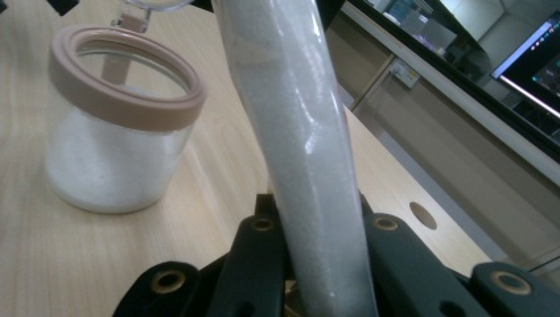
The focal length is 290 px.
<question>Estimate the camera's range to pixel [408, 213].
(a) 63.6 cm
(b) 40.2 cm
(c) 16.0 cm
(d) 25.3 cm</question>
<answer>(b) 40.2 cm</answer>
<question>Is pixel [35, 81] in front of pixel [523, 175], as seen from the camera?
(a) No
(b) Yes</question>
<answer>(b) Yes</answer>
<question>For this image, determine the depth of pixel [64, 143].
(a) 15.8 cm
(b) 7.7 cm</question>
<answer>(a) 15.8 cm</answer>
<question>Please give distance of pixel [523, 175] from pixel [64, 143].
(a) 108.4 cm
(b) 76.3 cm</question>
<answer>(a) 108.4 cm</answer>
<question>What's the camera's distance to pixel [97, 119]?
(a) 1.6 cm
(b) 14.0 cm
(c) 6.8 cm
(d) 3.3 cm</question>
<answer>(b) 14.0 cm</answer>
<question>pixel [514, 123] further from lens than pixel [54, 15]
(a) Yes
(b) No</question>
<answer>(a) Yes</answer>
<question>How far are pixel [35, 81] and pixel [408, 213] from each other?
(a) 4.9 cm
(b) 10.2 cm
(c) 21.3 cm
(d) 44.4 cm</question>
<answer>(d) 44.4 cm</answer>
